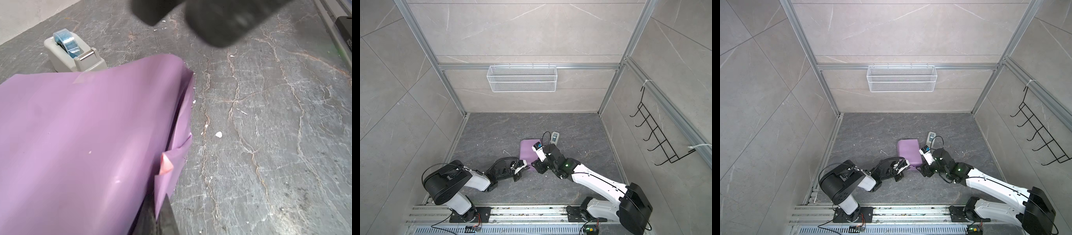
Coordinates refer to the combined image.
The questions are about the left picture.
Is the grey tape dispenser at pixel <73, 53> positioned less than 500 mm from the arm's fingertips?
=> yep
